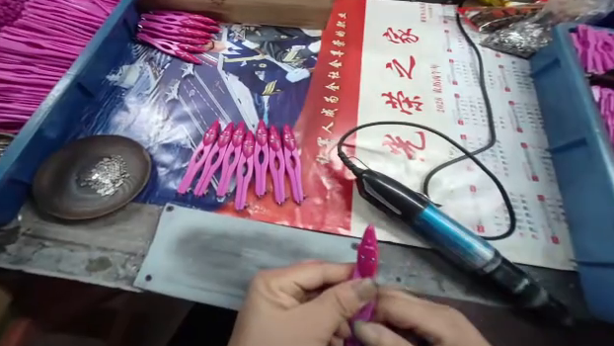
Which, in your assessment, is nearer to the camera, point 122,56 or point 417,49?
point 122,56

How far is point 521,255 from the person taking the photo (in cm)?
37.6

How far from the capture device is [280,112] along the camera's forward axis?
1.267 ft

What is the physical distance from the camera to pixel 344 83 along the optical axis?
41.5 centimetres

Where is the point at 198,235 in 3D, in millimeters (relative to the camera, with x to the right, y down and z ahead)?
(-108, 78, 328)

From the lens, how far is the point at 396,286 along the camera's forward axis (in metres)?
0.353

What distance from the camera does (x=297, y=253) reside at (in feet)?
1.106

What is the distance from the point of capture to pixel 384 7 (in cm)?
47.1

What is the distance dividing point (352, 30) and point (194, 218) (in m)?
0.417

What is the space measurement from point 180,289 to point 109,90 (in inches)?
12.34

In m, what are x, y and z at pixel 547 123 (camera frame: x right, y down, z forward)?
(0.295, -0.087, 0.422)

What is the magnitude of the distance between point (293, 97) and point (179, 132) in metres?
0.160

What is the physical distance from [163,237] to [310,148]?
0.195 meters

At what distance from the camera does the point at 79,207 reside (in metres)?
0.318

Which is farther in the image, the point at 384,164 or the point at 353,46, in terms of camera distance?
the point at 353,46

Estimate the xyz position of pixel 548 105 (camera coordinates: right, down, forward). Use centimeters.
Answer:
(29.9, -11.7, 41.8)

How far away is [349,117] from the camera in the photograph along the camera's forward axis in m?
0.399

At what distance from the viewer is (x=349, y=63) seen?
427 millimetres

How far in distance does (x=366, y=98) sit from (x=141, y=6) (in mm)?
387

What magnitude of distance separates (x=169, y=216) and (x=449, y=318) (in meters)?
0.248
